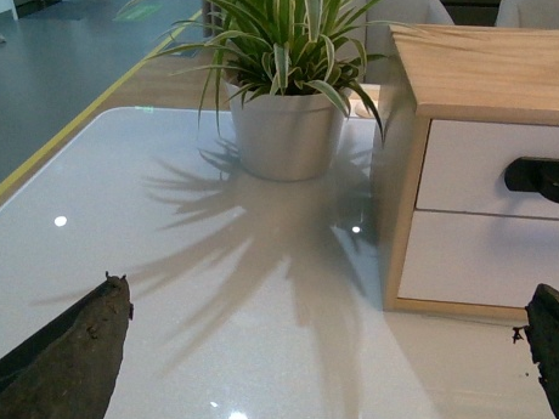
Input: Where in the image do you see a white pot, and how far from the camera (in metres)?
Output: (283, 134), 0.602 meters
